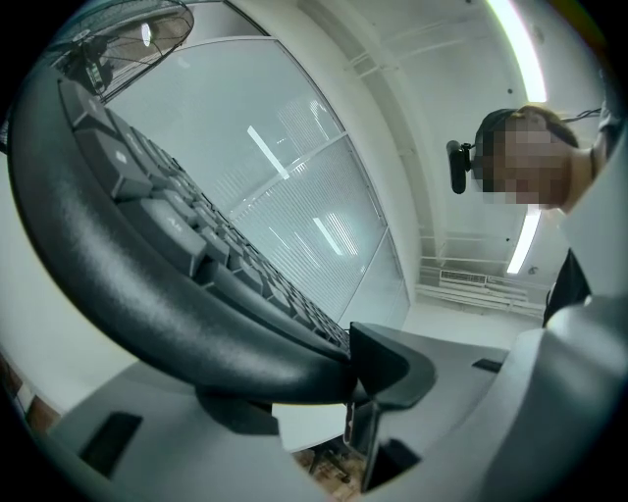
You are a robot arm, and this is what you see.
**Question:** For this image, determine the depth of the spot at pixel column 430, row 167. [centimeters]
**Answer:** 158.5

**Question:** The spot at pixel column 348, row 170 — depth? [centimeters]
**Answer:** 115.6

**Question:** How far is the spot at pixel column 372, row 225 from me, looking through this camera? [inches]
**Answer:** 56.5

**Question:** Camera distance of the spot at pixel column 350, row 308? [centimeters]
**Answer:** 128.0

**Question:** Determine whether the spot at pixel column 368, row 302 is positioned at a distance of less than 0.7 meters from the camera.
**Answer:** No.

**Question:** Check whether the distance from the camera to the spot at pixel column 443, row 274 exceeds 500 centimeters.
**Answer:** No.

